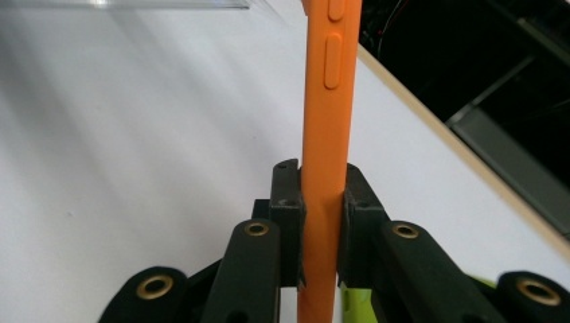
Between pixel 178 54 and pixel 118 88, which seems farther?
pixel 178 54

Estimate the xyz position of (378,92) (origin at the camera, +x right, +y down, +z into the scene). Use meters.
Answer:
(0.118, -0.087, 0.366)

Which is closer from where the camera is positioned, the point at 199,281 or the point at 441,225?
the point at 199,281

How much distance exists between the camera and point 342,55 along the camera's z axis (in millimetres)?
71

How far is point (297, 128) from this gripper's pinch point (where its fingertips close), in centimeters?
15.0

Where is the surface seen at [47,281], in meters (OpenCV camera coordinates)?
(-0.104, 0.053, 0.127)

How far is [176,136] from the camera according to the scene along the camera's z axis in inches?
7.87

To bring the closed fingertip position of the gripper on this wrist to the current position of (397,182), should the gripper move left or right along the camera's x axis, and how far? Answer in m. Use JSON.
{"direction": "right", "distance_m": 0.097}

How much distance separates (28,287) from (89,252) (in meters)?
0.024

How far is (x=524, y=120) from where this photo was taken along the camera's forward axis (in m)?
1.289

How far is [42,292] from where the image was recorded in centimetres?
12.4

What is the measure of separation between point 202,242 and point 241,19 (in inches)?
10.44

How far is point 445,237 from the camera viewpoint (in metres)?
0.255

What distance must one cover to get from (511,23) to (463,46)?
35.3 centimetres

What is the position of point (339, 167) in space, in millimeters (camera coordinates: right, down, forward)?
(15, 2, 79)

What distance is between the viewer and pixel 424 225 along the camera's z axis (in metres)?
0.253

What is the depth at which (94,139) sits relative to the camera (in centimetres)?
17.4

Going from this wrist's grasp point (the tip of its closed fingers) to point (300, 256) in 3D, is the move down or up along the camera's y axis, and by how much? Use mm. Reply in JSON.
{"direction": "down", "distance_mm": 19}

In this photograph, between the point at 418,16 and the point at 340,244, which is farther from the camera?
the point at 418,16

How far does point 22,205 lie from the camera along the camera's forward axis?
139 millimetres

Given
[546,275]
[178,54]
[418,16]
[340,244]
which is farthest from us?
[418,16]

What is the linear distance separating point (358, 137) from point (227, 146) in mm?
137

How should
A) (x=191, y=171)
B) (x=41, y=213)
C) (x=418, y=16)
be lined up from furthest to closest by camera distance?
1. (x=418, y=16)
2. (x=191, y=171)
3. (x=41, y=213)

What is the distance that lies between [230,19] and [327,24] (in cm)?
28.9

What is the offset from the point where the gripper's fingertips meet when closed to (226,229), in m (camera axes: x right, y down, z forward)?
(-0.044, 0.034, 0.063)

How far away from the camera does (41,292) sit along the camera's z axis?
0.124 metres

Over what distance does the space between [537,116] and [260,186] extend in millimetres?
1535
